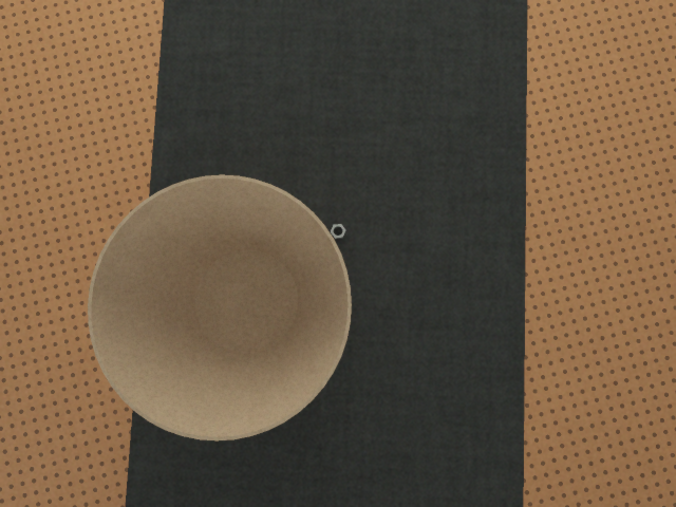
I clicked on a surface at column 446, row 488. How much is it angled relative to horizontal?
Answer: 0°
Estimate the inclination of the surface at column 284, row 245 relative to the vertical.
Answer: 32°
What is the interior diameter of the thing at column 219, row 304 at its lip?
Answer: 6 inches
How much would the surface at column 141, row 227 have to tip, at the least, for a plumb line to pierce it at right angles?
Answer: 72°
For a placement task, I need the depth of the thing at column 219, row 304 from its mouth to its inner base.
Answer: 3 inches
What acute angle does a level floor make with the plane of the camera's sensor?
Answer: 5°
